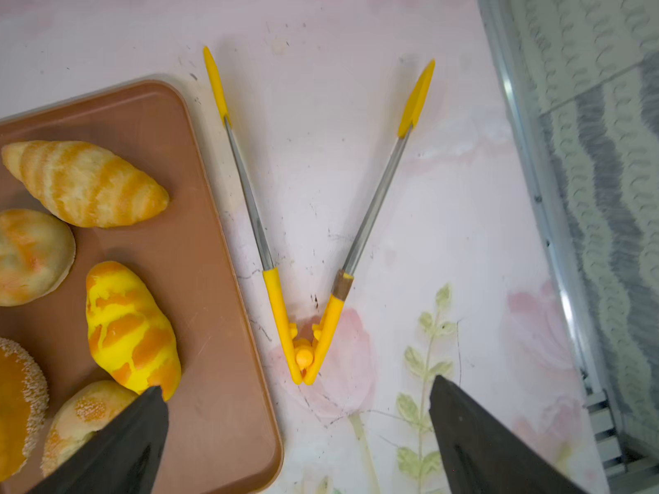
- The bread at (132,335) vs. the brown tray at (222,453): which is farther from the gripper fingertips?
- The brown tray
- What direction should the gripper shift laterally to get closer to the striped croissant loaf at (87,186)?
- Left
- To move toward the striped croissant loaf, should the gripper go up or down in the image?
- Up
